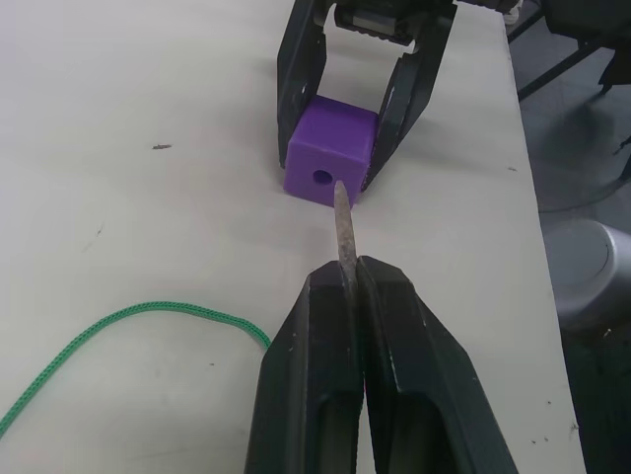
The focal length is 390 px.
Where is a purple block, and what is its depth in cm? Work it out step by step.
Position in the image: (329, 150)
Edge pixels: (315, 200), (343, 104)
Span in pixels = √((343 - 315)² + (200 - 104)²) = 100 px
Real span ≈ 4.1 cm
Depth = focal length × real span / span in pixels = 390 × 4.1 / 100 = 16.0 cm
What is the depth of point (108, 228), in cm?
14.7
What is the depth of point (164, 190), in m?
0.160
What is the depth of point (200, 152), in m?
0.175
